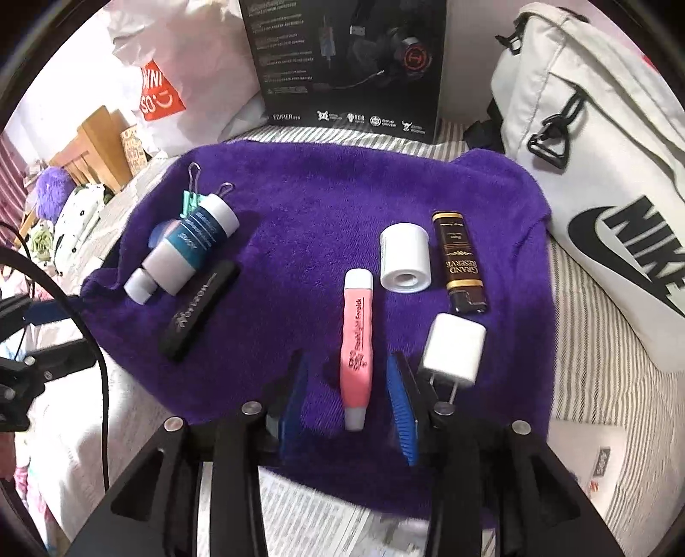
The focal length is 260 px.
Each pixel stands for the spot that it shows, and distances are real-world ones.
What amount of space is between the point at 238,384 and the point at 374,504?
0.099 m

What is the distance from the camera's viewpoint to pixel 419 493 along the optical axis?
0.099m

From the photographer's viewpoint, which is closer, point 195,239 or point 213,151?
point 195,239

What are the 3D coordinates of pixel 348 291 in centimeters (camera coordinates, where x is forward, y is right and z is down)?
(14.9, 0.0, 0.0)

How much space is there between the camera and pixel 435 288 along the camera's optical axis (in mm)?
157

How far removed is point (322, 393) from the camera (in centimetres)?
13.3

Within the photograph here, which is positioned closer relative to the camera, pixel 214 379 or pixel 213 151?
pixel 214 379

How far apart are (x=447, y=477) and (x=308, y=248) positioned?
159 mm

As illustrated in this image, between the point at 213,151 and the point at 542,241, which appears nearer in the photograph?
the point at 542,241

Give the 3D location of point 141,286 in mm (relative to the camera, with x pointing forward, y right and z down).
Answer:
(158, -160, -4)

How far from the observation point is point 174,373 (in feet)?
0.456

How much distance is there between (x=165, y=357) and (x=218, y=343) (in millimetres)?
45

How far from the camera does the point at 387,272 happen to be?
14.0 centimetres

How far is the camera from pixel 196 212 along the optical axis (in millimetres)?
161

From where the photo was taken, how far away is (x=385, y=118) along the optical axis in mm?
237

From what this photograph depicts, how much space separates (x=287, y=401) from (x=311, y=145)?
0.192m

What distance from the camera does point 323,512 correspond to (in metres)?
0.105

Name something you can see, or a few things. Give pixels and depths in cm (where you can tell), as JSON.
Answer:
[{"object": "dark lighter", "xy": [460, 261], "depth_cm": 15.4}, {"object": "white tape roll", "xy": [403, 258], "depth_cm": 13.8}, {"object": "pink pen", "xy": [357, 351], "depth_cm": 13.1}, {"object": "purple towel", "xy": [324, 205], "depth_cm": 19.9}, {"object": "white Nike bag", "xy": [608, 180]}, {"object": "black Horizon bar", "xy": [198, 310], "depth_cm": 15.1}]
